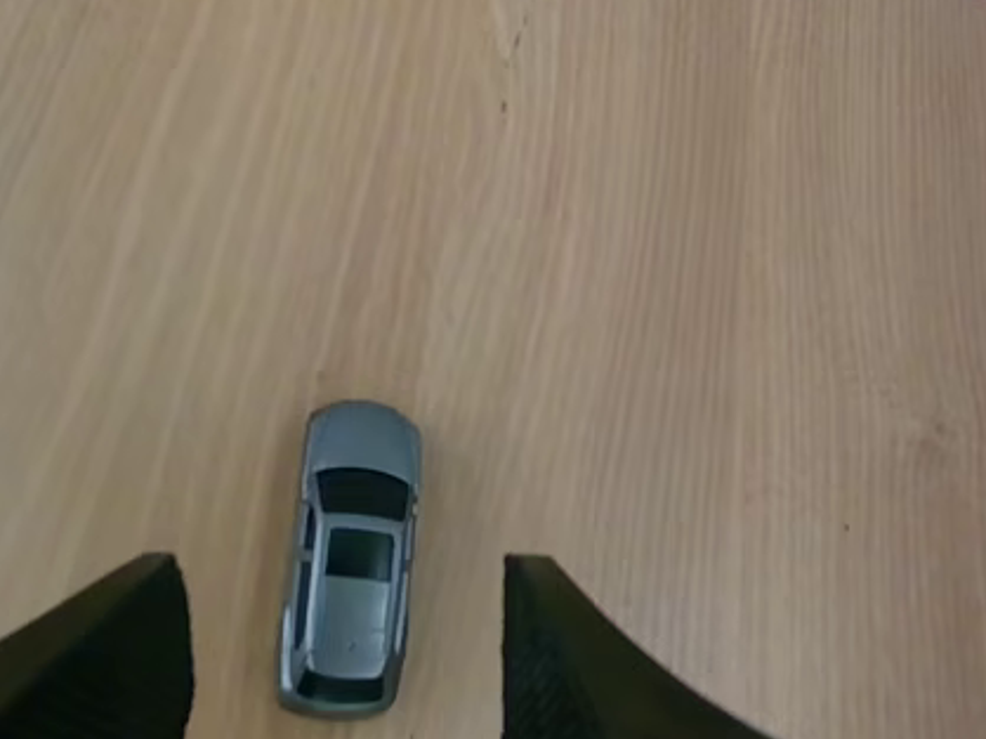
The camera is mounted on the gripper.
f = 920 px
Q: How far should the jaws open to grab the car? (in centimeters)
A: around 2.5 centimetres
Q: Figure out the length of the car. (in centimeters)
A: around 6.7 centimetres
